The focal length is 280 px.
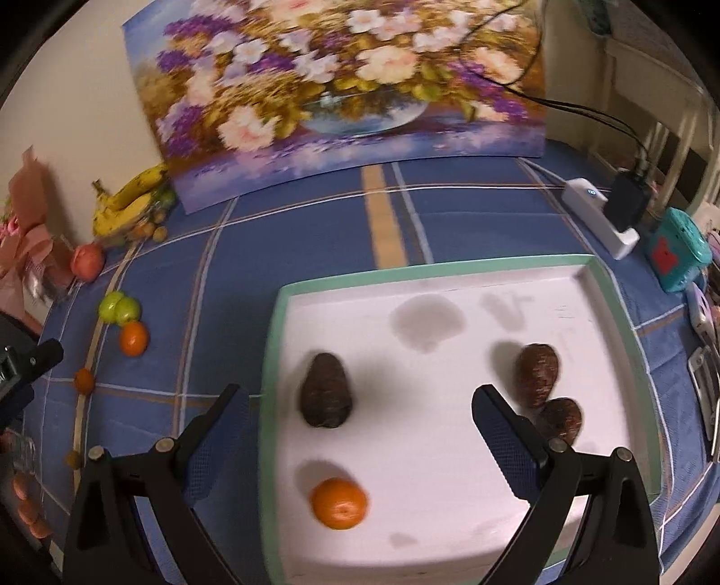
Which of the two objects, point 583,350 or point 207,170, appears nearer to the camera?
point 583,350

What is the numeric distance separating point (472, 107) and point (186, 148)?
414 millimetres

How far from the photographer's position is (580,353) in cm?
17.6

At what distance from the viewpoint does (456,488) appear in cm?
14.8

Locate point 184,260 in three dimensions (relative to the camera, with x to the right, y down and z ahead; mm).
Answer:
(-230, -63, 310)

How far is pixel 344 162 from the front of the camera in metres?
0.346

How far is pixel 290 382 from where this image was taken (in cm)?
20.4

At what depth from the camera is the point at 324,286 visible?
222mm

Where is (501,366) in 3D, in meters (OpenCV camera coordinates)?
(0.108, 0.044, 0.186)

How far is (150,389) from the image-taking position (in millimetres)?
222

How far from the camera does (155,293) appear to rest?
0.291 metres

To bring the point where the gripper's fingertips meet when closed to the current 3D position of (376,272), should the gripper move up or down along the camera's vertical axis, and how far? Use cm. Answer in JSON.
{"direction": "up", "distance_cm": 6.5}

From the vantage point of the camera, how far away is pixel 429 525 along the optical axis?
13.7 cm

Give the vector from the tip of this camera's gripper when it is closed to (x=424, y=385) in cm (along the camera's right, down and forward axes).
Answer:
(4.6, 1.9, 6.1)

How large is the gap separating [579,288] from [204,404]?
0.369m

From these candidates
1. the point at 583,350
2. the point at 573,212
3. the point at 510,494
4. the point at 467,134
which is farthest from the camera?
the point at 467,134

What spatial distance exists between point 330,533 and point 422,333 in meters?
0.167

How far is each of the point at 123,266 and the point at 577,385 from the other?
0.628m

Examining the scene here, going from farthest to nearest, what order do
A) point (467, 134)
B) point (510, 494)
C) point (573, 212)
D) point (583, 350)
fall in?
point (467, 134) → point (573, 212) → point (583, 350) → point (510, 494)

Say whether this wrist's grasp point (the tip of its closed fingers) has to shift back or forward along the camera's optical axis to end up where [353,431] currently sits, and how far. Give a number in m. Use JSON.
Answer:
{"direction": "forward", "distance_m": 0.052}

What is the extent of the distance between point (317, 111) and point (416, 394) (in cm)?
34.8

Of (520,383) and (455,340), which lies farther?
(455,340)

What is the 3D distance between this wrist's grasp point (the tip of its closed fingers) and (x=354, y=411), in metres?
0.070

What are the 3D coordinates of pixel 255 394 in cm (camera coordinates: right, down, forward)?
(-8.4, 7.0, 20.7)

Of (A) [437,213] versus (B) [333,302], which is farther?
(A) [437,213]

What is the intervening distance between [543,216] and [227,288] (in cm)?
36.9

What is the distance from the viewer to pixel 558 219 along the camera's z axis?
0.257 metres
